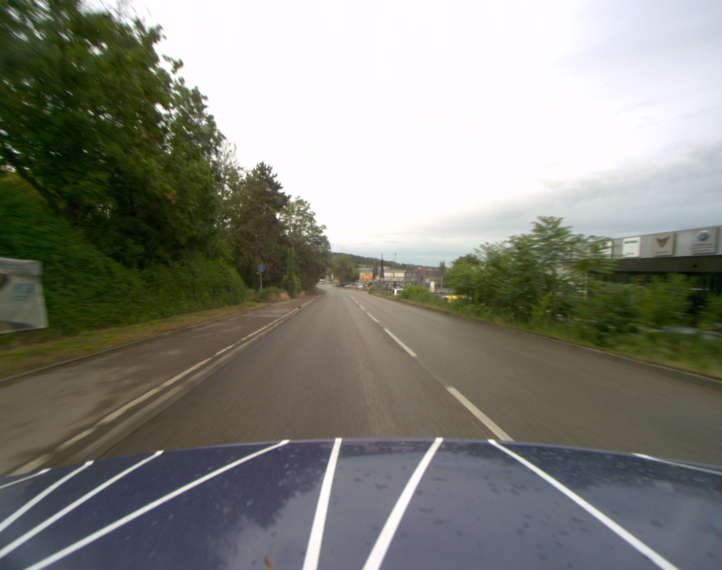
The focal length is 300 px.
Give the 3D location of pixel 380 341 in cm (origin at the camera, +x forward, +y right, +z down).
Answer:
(867, 52, 163)

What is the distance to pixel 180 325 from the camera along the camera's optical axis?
9.86 m

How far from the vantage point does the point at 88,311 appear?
710cm

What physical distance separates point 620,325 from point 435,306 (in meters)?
10.5

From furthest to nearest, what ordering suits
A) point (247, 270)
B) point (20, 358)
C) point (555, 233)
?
point (247, 270) → point (555, 233) → point (20, 358)

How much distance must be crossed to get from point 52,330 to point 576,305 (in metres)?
13.3

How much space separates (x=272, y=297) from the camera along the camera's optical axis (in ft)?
77.5

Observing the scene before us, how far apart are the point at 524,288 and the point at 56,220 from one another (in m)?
14.2

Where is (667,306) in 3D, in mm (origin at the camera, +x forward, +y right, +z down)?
(6930, 6520, 468)

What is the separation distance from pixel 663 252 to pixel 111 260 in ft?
88.3

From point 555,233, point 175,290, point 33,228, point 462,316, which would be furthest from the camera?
point 462,316

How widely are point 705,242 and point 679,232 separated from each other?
5.38 feet

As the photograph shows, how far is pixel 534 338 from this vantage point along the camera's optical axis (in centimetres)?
875

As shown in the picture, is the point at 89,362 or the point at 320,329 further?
the point at 320,329

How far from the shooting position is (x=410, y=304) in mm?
22770

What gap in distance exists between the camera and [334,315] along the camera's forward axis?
1617 centimetres

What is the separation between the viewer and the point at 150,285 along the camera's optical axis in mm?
10138

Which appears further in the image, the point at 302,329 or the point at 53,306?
the point at 302,329

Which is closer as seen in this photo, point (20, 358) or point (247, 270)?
point (20, 358)

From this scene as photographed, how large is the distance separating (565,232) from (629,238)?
1537 centimetres

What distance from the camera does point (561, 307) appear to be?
9.39 meters

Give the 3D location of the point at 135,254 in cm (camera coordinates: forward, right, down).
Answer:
(964, -778, -103)

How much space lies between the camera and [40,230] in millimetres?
6043
